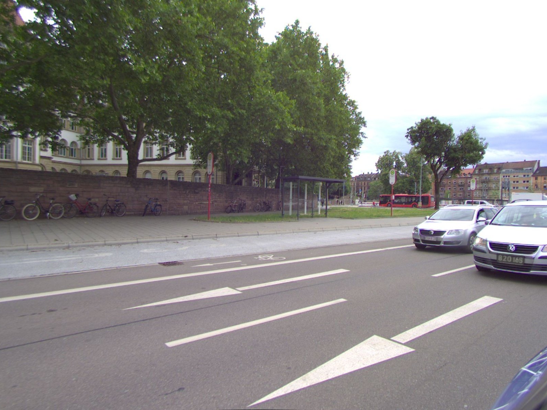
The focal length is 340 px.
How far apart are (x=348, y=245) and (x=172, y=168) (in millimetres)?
44665

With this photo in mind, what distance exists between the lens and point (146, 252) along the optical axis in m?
9.60

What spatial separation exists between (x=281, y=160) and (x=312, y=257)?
31.3 meters

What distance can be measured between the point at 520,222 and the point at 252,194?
2466 centimetres

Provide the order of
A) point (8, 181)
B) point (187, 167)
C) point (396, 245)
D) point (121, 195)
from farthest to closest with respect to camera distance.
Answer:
1. point (187, 167)
2. point (121, 195)
3. point (8, 181)
4. point (396, 245)

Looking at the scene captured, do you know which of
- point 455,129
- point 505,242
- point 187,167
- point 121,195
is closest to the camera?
point 505,242

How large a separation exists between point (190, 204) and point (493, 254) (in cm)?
1957

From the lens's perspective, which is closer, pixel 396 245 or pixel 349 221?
pixel 396 245

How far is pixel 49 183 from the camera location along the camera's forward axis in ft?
51.7

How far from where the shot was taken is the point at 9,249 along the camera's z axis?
29.0 feet

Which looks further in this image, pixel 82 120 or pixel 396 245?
pixel 82 120

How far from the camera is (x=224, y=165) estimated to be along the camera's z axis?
120 feet

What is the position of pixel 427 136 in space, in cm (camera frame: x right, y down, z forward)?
(1808, -777, 4078)

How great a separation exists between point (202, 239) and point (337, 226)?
7739mm

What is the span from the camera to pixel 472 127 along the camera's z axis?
130ft

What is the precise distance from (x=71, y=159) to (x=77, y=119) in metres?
34.7

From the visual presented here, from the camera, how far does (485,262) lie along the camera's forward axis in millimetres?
7439

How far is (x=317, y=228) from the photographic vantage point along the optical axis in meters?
16.5

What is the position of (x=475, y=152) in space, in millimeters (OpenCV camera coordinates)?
(23219, -5794, 39989)

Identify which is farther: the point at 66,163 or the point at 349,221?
the point at 66,163

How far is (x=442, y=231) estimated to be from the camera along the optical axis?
1091cm

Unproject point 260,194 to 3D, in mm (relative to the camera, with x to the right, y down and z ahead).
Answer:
(-1304, -939, 32741)

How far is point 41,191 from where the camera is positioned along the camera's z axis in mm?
15461
